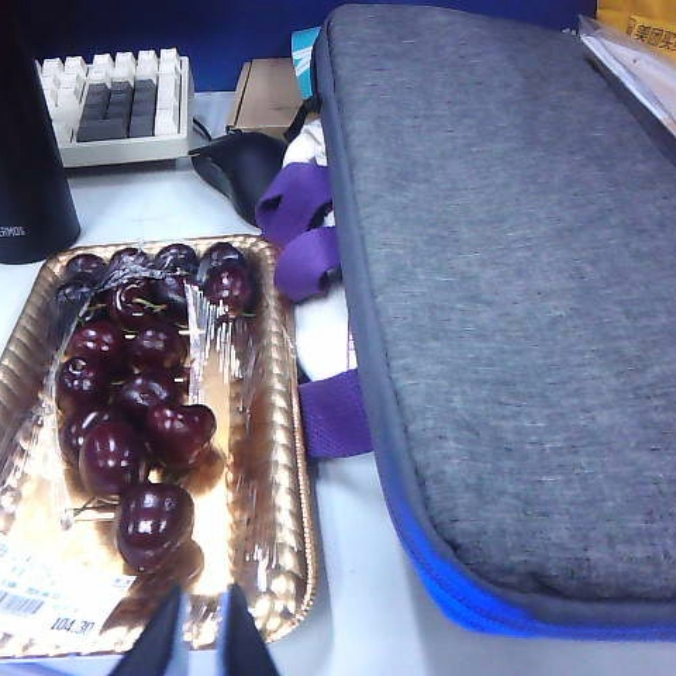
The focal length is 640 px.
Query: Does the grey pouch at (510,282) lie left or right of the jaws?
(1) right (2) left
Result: 1
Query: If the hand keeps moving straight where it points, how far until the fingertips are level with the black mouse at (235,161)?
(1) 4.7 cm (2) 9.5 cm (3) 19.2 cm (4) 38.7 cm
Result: 4
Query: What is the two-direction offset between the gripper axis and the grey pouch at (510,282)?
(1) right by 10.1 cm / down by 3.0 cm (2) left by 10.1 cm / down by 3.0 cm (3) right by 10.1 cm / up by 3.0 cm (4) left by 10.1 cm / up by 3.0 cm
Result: 1
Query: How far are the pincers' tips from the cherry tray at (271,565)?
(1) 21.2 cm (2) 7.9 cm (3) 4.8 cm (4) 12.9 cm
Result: 4
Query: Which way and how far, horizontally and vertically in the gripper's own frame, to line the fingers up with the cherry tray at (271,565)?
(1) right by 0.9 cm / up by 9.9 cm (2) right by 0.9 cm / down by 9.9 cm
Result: 2
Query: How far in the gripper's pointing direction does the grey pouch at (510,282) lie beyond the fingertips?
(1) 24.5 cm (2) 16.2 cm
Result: 2
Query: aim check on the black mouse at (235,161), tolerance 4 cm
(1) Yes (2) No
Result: 2
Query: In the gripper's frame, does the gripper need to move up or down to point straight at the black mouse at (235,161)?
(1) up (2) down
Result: 2
